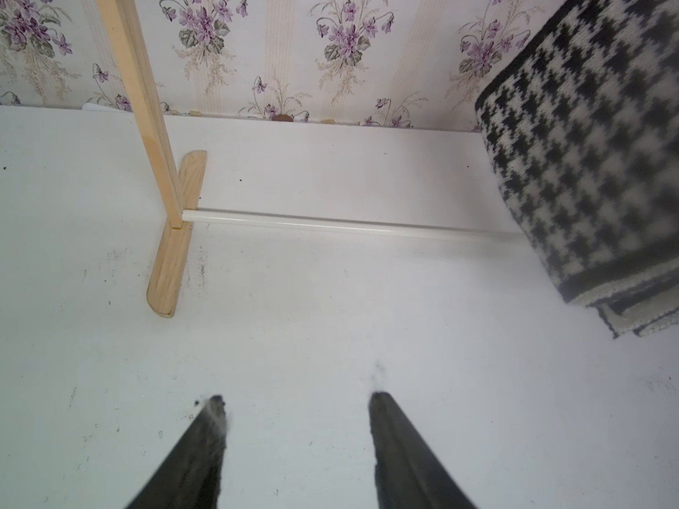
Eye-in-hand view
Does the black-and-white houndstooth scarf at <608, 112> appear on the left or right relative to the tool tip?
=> right
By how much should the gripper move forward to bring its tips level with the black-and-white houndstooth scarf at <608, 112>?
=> 0.176 m
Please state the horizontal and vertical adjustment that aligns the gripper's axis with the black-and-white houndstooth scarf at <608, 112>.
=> right: 0.228 m, up: 0.063 m
